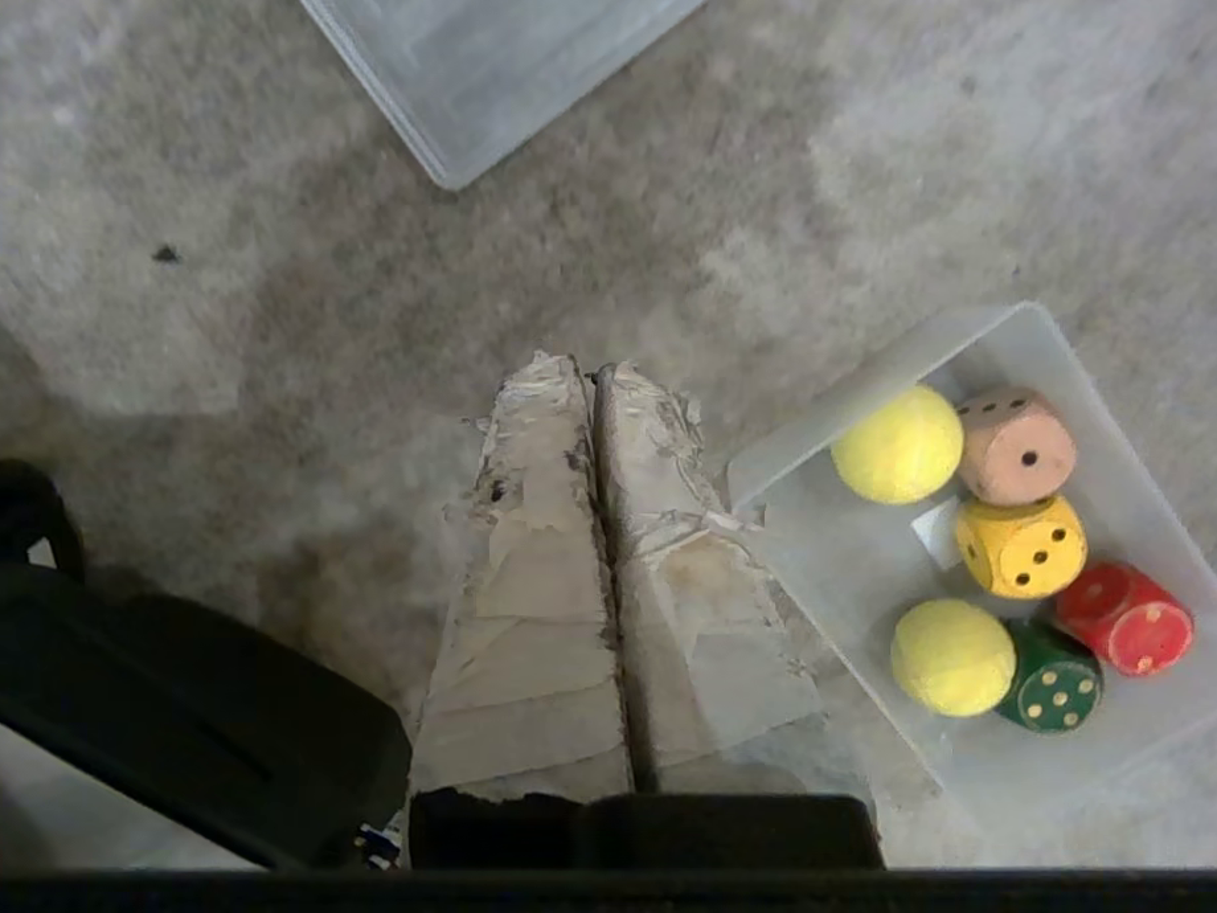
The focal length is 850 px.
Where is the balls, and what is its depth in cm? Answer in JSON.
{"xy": [898, 446], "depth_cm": 42.4}
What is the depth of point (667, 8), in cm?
42.2
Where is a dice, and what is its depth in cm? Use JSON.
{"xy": [1021, 547], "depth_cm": 44.2}
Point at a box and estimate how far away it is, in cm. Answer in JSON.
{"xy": [1147, 729], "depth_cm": 46.0}
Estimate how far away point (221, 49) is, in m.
0.441
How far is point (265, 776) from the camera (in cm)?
34.2
